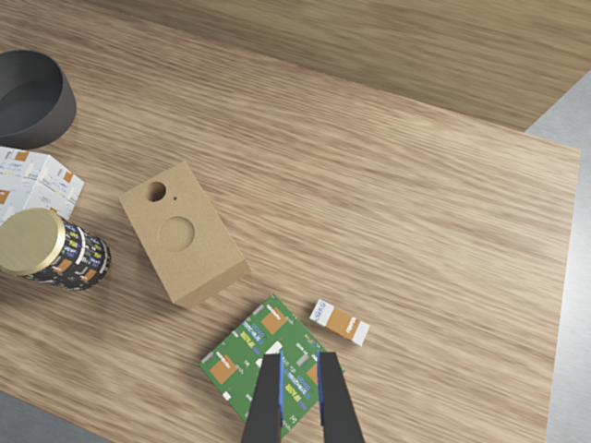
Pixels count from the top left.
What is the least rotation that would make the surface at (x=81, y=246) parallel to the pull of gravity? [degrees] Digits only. 0
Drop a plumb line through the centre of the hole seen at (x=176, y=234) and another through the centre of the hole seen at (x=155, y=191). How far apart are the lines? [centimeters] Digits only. 6.2
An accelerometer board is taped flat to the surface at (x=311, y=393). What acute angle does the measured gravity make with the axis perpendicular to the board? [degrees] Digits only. 0
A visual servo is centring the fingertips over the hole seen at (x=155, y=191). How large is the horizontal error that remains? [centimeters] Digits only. 24.9
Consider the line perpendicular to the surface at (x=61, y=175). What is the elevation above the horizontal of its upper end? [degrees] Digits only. 0
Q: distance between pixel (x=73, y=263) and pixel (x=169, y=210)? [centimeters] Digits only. 11.7
